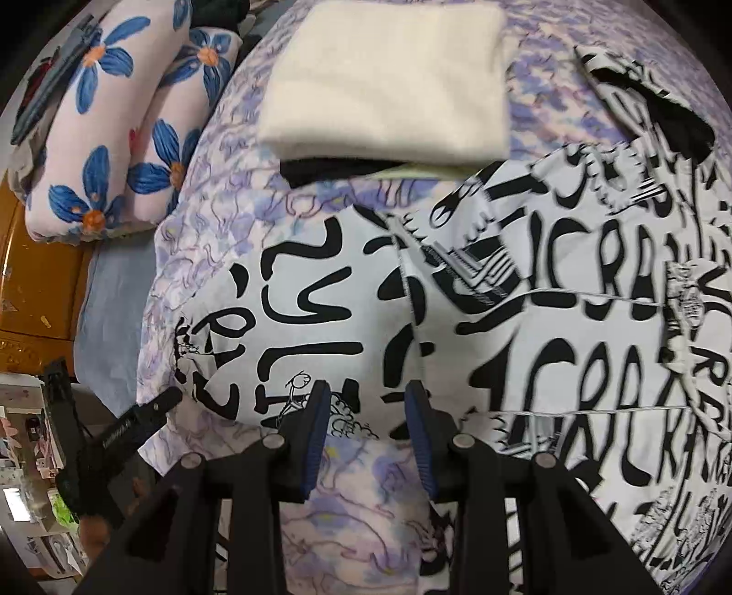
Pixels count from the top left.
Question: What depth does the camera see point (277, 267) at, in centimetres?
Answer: 30.2 cm

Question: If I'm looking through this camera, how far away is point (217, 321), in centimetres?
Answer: 32.6 cm

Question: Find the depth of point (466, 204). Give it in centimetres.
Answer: 22.3 cm

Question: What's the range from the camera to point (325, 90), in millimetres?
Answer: 219 mm

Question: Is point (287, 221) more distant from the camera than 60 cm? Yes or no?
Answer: No

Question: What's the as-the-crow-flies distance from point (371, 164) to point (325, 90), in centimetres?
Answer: 10.1 cm

